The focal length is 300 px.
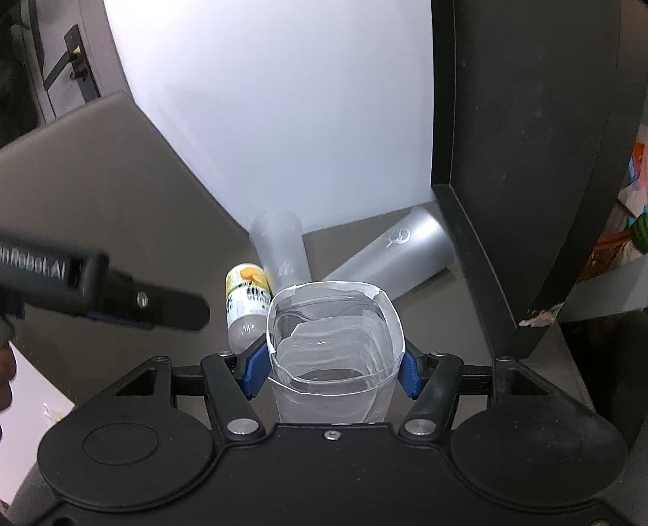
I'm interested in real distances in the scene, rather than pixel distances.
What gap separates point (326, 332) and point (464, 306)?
8.93 inches

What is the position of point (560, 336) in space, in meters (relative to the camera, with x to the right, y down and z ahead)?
(0.240, 0.069, 0.246)

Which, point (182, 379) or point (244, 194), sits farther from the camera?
point (244, 194)

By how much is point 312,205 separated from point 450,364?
1.577ft

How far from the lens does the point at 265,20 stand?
0.329 metres

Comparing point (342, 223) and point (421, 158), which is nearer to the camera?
point (421, 158)

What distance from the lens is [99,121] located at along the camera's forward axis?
29.7cm

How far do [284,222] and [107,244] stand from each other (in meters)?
0.257

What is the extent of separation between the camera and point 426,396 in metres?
0.070

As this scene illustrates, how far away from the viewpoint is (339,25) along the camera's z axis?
33.2 cm

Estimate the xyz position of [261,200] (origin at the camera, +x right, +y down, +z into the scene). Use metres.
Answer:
(-0.132, -0.131, 0.539)

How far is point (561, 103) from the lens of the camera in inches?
5.93

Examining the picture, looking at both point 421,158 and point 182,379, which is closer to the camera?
point 182,379

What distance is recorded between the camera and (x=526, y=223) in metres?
0.240

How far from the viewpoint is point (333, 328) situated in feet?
0.485

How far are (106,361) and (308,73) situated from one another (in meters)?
0.465

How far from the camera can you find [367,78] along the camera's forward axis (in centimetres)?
38.6

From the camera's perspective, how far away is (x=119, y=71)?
36.5cm

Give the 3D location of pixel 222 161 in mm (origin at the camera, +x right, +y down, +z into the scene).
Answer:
(-196, -197, 491)

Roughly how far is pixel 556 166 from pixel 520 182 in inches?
2.57

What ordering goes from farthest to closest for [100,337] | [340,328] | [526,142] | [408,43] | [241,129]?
[241,129] > [408,43] > [100,337] > [526,142] > [340,328]

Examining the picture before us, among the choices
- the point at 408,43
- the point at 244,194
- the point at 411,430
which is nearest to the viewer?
the point at 411,430

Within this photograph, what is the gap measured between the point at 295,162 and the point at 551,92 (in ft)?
1.332
